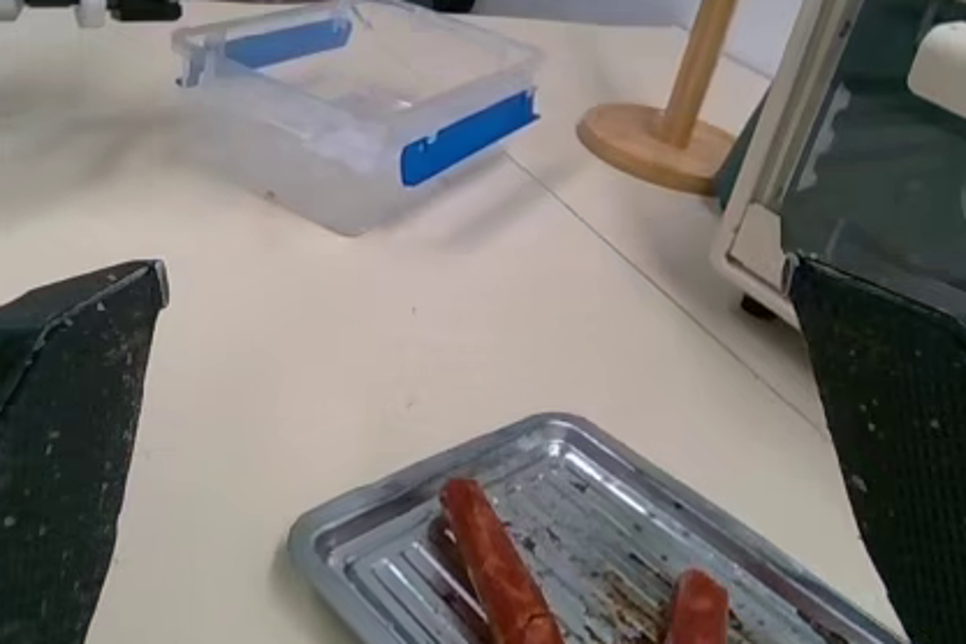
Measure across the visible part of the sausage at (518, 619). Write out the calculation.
Actual span ~ 1.6 cm
Opposite edges: (491, 632), (548, 606)
Span in the image = sqrt((548 - 491)**2 + (632 - 606)**2) = 63 px
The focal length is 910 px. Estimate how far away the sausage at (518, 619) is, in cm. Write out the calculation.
Depth = focal length * actual span / span in the image = 910 * 1.6 / 63 = 23.1 cm
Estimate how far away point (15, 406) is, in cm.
6.7
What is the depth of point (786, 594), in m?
0.28
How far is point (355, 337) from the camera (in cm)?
36.7
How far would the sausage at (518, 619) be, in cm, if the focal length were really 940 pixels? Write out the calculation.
Depth = focal length * actual span / span in the image = 940 * 1.6 / 63 = 23.9 cm
